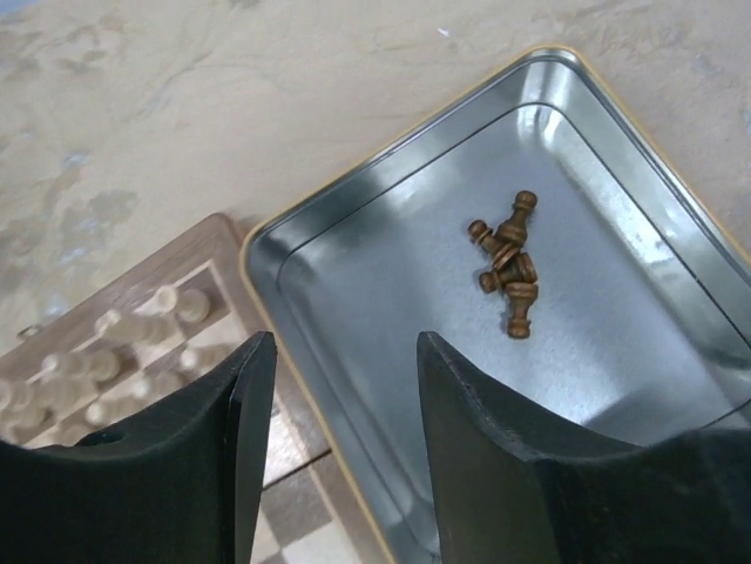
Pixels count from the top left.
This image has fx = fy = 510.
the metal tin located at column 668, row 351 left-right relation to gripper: right
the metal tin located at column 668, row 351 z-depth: 24 centimetres
